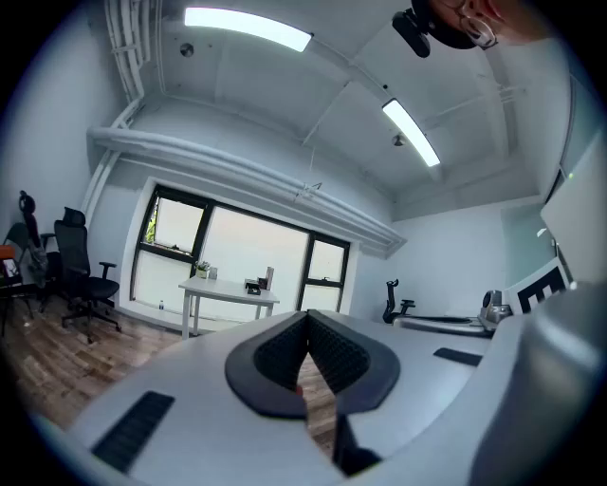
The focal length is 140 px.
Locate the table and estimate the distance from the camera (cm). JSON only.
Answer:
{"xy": [228, 292], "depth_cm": 113.3}

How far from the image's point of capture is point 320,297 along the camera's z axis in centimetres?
258.4

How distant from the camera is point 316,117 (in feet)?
5.79

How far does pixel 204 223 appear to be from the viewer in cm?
172.2

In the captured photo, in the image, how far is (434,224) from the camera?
231.9cm

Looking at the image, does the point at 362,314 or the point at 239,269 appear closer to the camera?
the point at 239,269

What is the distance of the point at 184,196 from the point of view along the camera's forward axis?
1.63 metres

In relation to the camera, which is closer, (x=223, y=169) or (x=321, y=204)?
(x=223, y=169)

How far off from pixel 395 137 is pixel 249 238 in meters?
2.58

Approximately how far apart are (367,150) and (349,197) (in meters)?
0.96

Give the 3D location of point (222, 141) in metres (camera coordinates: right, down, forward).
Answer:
(-1.126, -1.363, 1.541)

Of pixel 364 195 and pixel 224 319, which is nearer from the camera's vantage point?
pixel 224 319

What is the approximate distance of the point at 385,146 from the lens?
2.04 metres

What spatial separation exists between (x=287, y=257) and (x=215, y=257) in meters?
1.12

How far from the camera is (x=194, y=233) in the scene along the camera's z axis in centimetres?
172.3

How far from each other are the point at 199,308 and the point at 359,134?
365.6 cm

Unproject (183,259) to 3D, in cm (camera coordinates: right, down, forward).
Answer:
(-163.2, 23.0, 156.7)

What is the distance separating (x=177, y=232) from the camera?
162.4cm
